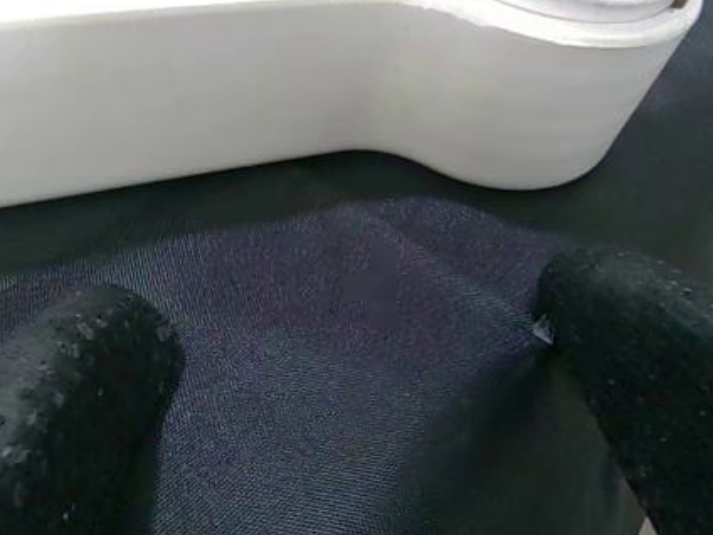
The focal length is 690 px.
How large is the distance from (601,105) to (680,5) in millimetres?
20

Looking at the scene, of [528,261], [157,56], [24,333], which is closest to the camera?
[24,333]

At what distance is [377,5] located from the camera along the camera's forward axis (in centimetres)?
10.4

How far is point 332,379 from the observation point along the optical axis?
0.344 ft

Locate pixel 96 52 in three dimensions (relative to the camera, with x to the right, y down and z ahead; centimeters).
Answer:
(-3.6, -3.0, 9.2)

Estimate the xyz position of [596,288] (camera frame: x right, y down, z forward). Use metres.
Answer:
(0.032, 0.003, 0.093)

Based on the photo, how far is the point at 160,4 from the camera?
0.291 ft

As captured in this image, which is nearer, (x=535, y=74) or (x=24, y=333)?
(x=24, y=333)

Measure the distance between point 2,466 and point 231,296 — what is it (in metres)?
0.055

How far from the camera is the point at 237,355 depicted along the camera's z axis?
10.6 cm

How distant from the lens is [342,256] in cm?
12.0

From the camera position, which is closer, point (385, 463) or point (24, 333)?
point (24, 333)

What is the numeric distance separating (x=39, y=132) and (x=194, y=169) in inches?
1.10

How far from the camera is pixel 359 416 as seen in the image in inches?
3.97

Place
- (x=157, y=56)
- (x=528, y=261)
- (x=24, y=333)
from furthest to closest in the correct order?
1. (x=528, y=261)
2. (x=157, y=56)
3. (x=24, y=333)

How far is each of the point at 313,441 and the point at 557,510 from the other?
0.036m

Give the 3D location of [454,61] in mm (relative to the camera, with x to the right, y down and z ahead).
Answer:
(16, -34, 111)

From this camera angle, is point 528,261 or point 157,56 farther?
point 528,261

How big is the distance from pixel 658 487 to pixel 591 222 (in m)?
0.062

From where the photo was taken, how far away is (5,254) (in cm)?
11.0

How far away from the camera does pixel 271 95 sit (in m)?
0.112

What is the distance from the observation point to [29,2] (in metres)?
0.084

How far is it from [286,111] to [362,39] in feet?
0.060
